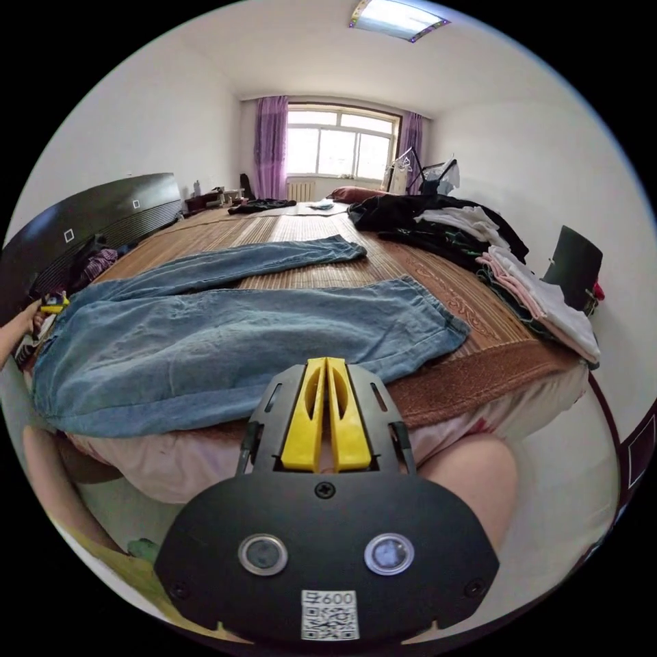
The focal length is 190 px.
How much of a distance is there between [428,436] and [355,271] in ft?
1.139

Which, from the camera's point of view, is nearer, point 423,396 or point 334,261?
point 423,396

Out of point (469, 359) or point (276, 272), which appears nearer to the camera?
point (469, 359)

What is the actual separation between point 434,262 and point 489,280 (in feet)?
0.518

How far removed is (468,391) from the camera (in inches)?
7.38

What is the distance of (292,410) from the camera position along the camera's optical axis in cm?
7.7

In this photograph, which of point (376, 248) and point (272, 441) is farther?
point (376, 248)

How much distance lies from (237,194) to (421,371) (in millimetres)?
3210

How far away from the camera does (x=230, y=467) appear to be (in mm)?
150

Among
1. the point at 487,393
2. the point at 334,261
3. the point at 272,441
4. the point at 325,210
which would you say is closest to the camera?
the point at 272,441

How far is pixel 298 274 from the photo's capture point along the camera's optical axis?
1.265ft

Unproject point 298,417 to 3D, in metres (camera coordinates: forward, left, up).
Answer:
(0.074, 0.012, -0.033)

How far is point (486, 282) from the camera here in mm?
397

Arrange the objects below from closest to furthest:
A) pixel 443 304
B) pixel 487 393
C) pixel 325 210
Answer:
pixel 487 393, pixel 443 304, pixel 325 210

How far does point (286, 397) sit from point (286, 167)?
4749 mm

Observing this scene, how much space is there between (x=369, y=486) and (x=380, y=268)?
17.30 inches

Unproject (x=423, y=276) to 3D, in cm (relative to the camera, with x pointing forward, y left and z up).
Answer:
(37.6, -20.7, 12.6)

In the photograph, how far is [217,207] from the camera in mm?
1707

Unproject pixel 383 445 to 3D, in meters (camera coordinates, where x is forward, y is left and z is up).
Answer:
(0.061, -0.020, -0.039)

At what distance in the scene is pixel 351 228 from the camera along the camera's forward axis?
0.730 meters

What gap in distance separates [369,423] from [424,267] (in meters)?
0.452

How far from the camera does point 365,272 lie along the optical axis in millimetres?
408

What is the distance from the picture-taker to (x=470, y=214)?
0.518 m
